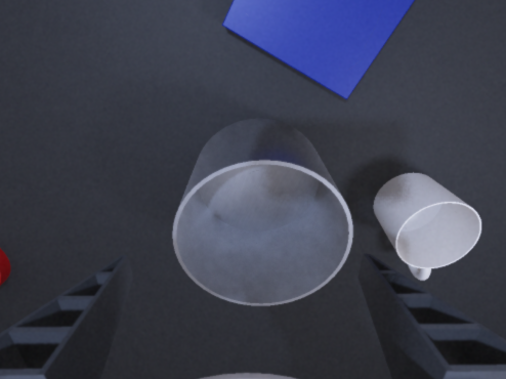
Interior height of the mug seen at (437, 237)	5.7 cm
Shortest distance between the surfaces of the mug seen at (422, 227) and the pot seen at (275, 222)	6.2 cm
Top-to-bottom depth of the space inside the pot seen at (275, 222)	10.6 cm
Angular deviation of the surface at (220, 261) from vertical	0°
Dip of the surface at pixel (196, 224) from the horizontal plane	90°
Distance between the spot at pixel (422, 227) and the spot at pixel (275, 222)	17.0 cm
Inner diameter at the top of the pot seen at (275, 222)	13.5 cm
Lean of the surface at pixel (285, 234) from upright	1°
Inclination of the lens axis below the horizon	61°
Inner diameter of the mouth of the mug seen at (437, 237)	7.6 cm
